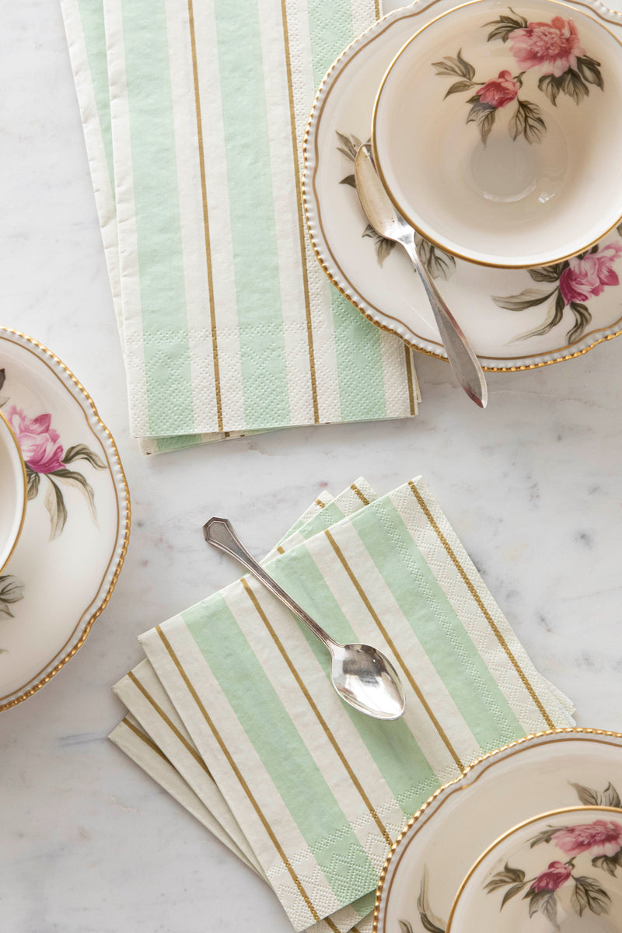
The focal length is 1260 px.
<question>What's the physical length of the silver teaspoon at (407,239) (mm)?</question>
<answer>108 millimetres.</answer>
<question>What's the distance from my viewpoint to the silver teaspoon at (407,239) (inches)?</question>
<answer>18.9 inches.</answer>
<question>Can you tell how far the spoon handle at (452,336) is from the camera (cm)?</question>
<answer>47.6 centimetres.</answer>
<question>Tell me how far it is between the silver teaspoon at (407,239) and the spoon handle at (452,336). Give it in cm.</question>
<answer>4.1 centimetres.</answer>
